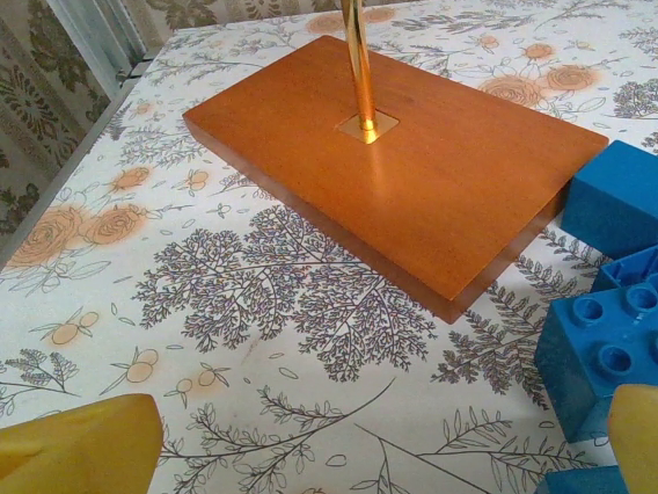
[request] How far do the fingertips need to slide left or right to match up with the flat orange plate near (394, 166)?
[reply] right 7 millimeters
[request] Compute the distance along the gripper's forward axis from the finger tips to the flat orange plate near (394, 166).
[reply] 146 millimeters
